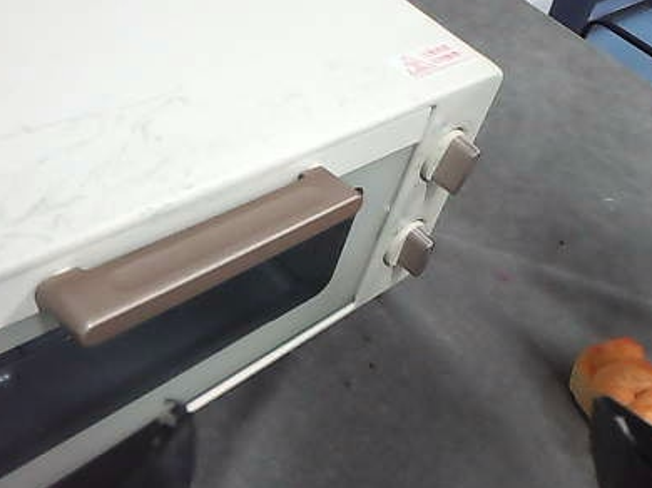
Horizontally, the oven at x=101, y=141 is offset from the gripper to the left.
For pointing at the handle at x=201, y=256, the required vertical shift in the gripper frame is down.
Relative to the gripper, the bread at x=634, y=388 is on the right.
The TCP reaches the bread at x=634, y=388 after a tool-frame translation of 15.6 cm right, 19.4 cm down and 32.9 cm forward.
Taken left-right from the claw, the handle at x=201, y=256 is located 7.4 cm left.
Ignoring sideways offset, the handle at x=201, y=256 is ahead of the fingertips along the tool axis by 16.0 cm.
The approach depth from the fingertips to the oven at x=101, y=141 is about 18.6 cm.
